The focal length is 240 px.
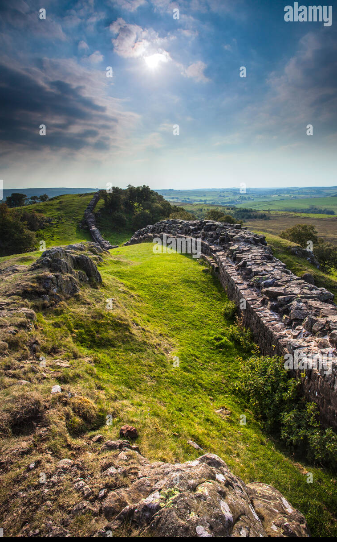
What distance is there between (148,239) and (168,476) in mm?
33048

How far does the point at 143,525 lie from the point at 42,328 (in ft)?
19.7

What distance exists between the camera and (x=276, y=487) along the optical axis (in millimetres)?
5592

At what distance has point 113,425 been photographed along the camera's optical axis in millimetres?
5922

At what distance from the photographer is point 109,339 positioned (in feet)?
30.6

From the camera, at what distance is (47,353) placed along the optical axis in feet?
24.2

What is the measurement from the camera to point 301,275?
20272 mm

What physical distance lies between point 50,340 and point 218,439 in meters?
5.79

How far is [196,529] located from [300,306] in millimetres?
8143

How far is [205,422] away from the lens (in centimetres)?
735

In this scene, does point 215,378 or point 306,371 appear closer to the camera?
point 306,371

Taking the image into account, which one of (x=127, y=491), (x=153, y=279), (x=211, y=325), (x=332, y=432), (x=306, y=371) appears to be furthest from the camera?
(x=153, y=279)

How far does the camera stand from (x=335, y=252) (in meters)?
36.1

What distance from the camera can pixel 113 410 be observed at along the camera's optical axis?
6322 millimetres

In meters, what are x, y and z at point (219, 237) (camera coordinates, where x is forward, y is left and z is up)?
(25.10, -5.39, 3.54)

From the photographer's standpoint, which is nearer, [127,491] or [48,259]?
[127,491]

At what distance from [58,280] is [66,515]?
7784 millimetres

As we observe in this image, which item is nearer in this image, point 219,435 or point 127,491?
point 127,491

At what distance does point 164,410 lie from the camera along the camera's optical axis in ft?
23.9

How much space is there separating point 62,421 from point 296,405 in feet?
21.2

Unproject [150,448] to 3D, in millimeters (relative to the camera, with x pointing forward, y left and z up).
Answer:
(5630, 413, -4098)

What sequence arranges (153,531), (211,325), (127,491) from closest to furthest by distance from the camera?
(153,531), (127,491), (211,325)
